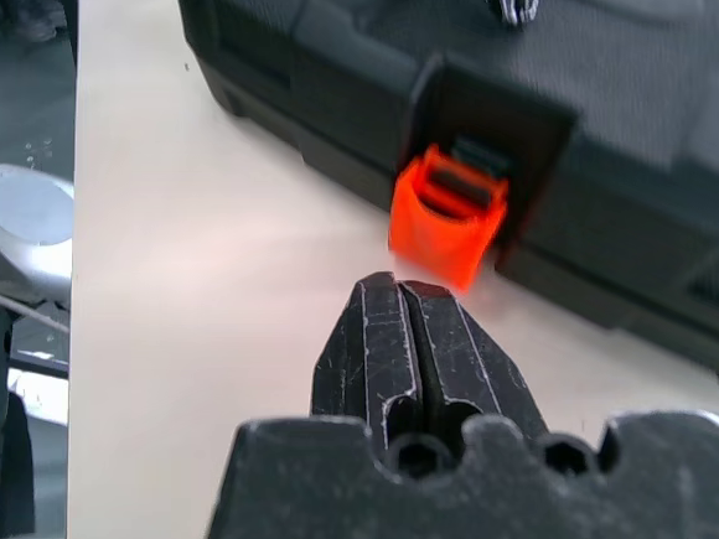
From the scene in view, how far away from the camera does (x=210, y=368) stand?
14.9 centimetres

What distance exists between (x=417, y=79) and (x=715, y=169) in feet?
0.236

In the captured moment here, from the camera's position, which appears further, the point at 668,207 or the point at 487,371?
the point at 668,207

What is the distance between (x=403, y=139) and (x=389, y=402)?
94 mm

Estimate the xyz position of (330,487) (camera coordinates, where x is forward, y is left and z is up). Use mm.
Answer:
(45, 3, -20)

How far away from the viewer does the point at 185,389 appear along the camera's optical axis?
14.6 cm

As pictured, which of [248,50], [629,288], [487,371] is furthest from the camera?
[248,50]

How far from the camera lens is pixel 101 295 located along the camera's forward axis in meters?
0.161

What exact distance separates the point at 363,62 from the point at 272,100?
0.043 metres

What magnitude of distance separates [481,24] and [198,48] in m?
0.093

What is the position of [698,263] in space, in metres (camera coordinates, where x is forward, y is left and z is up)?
(0.114, -0.080, 0.001)

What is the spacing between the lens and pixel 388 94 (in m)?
0.131

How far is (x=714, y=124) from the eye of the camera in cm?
12.4

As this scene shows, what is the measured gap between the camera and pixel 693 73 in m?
0.133

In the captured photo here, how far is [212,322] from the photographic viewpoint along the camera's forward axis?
0.156 meters

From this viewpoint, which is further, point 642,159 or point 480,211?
point 480,211

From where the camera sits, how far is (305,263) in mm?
167

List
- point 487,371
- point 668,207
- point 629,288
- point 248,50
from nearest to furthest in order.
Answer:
point 487,371 → point 668,207 → point 629,288 → point 248,50

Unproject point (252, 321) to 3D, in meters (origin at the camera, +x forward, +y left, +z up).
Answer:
(0.157, 0.034, -0.017)

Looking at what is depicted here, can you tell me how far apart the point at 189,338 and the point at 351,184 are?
7.4 centimetres

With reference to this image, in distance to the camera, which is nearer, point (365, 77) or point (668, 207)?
point (668, 207)

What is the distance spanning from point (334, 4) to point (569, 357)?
0.410ft

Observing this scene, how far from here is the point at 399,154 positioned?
143 millimetres
